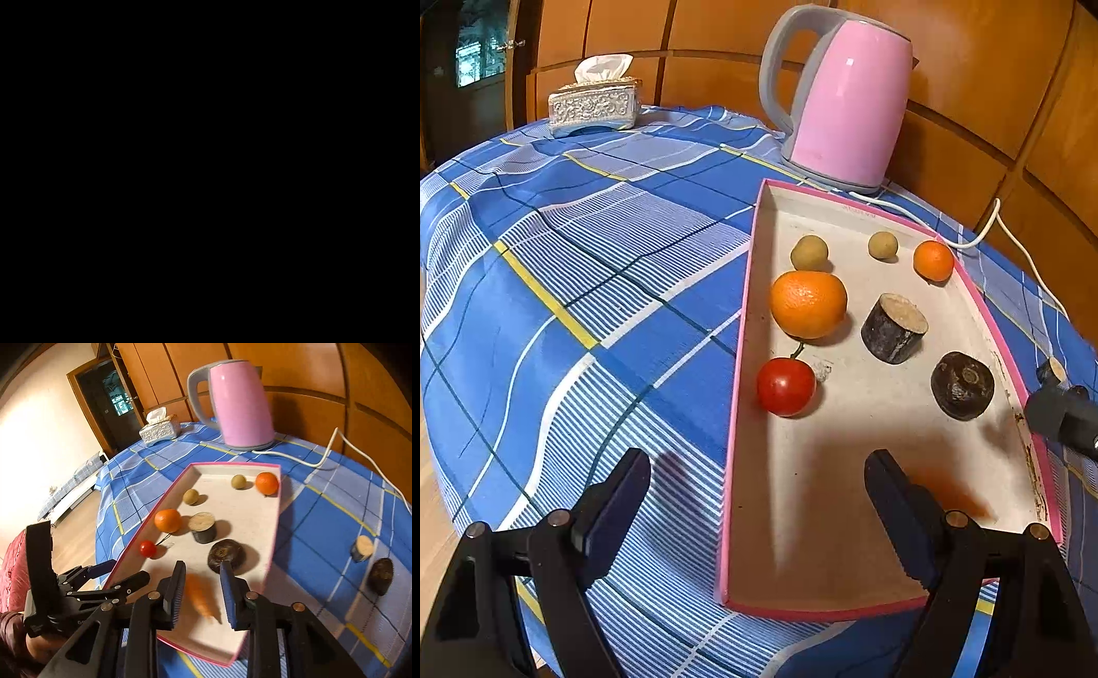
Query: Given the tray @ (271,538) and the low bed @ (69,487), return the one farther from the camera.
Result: The low bed
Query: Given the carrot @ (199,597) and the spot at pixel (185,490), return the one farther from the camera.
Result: The spot at pixel (185,490)
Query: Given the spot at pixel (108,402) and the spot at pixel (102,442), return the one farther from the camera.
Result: The spot at pixel (108,402)
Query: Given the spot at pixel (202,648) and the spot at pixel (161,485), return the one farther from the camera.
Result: The spot at pixel (161,485)
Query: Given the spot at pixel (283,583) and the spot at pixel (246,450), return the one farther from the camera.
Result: The spot at pixel (246,450)
